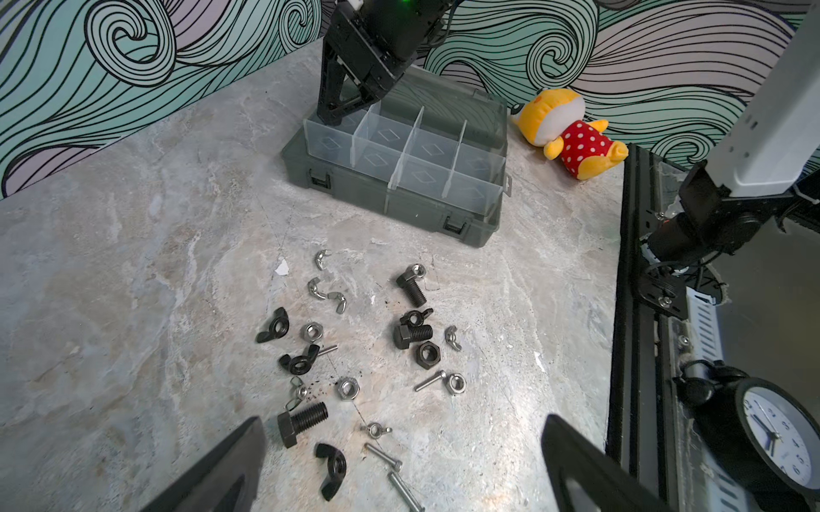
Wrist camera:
If a vertical line is drawn on the image halfway between the black bolt @ (294,423) and the thin silver screw @ (440,376), is the black bolt @ (294,423) to its left or right?
left
To crop the thin silver screw @ (440,376) out of this picture while leaving the black bolt @ (294,423) in, which edge, right or left, should the crop come from?
right
